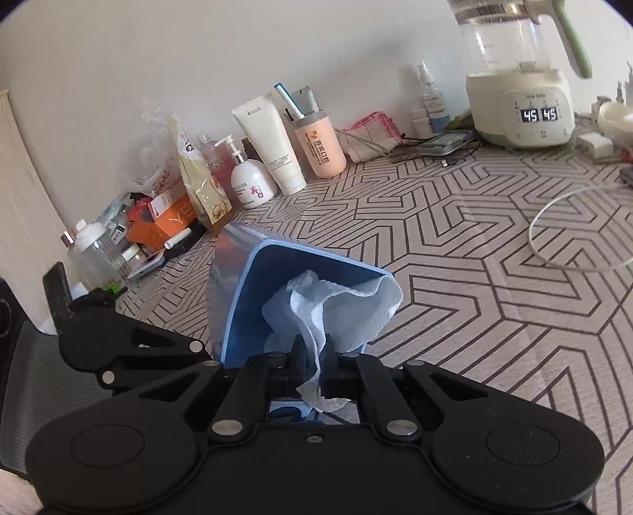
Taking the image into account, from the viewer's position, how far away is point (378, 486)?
41 millimetres

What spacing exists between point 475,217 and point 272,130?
35.7 cm

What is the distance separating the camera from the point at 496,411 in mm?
55

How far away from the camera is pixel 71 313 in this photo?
0.130 m

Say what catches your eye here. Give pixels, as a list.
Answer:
- cloth [340, 309]
- blue container [253, 300]

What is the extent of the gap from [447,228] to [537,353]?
146 mm

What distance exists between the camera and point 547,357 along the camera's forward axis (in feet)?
0.375

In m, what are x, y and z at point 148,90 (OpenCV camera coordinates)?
(-0.404, -0.455, 0.532)

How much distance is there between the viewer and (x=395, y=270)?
0.747 feet

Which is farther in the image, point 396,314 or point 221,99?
point 221,99

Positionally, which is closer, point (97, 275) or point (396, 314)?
point (396, 314)

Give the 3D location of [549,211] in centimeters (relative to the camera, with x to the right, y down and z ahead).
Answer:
(20.6, -5.7, 19.3)

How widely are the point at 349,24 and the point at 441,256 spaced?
47.5 cm

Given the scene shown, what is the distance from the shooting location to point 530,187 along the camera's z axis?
0.231 meters

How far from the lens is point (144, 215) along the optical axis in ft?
1.728

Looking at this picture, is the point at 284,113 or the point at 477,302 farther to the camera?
the point at 284,113

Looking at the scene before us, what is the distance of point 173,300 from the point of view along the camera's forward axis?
14.37 inches

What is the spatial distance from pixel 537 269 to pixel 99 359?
27.2cm
